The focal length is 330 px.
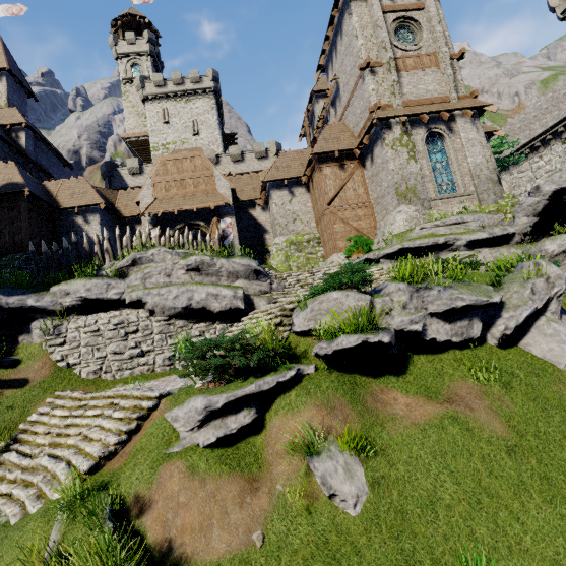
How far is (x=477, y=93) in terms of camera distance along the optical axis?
1893 cm

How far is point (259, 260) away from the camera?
983 inches

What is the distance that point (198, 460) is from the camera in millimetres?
6604

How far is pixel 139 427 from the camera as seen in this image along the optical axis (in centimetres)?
788

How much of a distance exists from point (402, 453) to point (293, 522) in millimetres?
2503

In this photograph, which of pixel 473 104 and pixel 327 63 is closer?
pixel 473 104

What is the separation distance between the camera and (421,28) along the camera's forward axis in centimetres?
1959

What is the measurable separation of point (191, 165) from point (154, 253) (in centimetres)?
1151

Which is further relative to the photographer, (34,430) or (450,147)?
(450,147)

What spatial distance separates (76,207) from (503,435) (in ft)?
81.6

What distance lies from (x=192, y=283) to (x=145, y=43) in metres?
53.3

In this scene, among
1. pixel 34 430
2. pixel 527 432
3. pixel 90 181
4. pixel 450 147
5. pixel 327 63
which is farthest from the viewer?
pixel 90 181

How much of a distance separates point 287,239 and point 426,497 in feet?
59.2

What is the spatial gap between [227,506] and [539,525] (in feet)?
17.3

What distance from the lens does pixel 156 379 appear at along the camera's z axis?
12050 millimetres

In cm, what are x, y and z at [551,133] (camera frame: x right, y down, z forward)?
(2061, -1156, 2559)

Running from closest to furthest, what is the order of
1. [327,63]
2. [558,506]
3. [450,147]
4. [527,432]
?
[558,506] → [527,432] → [450,147] → [327,63]

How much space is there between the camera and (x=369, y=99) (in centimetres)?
1907

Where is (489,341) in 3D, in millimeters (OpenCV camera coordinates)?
(5687, 1614, 9306)

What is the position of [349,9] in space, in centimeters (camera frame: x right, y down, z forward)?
(402, -1681, 1964)

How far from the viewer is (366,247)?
18.4 metres

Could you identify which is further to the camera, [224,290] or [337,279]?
[224,290]

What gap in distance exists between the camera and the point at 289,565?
537cm
